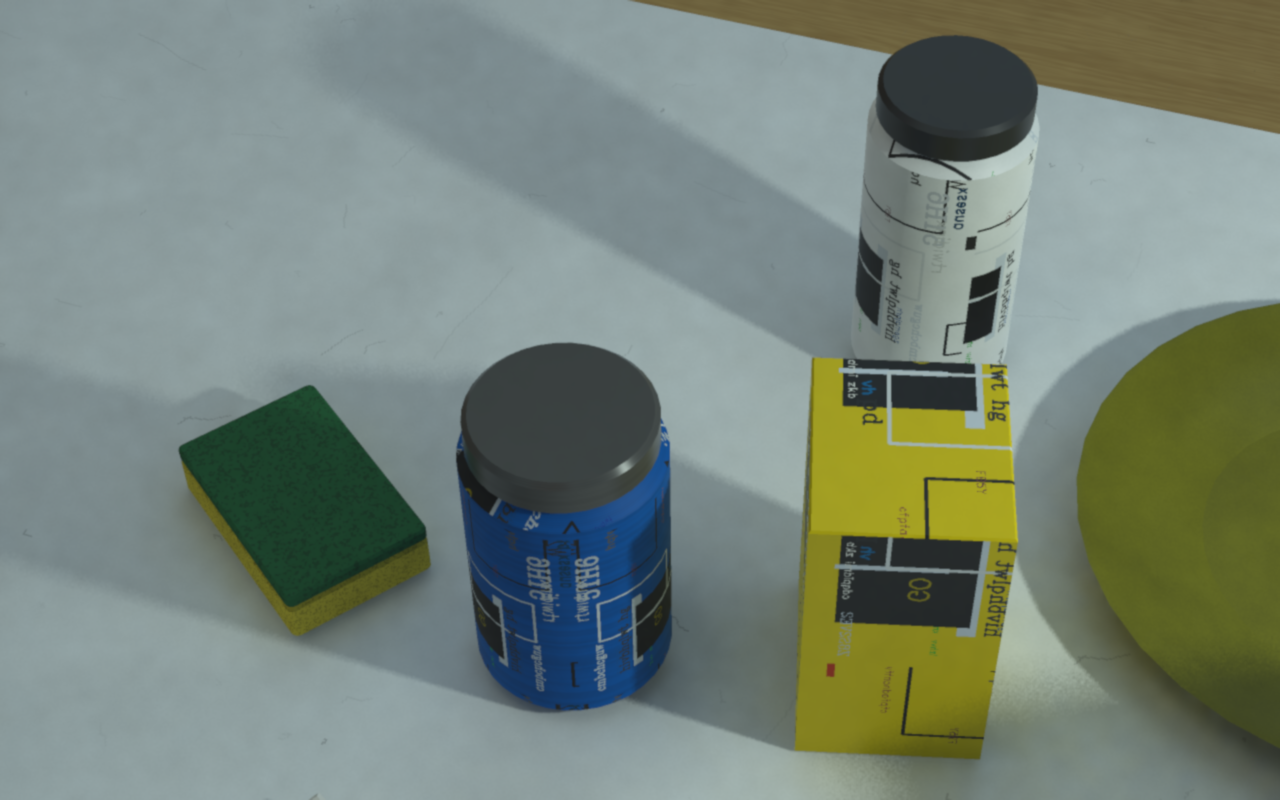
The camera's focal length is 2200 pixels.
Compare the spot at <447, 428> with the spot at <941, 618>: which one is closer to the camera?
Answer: spot at <941, 618>
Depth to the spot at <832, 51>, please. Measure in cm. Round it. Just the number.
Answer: 105
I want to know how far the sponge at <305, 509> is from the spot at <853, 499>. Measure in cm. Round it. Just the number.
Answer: 23
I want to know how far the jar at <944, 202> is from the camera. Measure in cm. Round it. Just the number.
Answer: 81
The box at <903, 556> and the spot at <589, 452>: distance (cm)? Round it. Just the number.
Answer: 11
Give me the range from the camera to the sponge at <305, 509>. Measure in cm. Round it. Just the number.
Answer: 83
